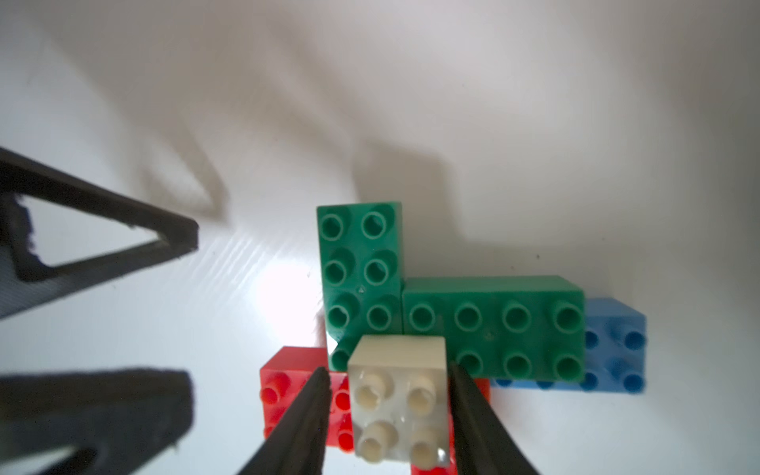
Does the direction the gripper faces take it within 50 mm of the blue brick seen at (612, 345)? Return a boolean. False
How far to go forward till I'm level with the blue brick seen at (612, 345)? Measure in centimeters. 1.6 cm along the approach axis.
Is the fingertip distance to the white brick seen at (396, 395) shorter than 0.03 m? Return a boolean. True
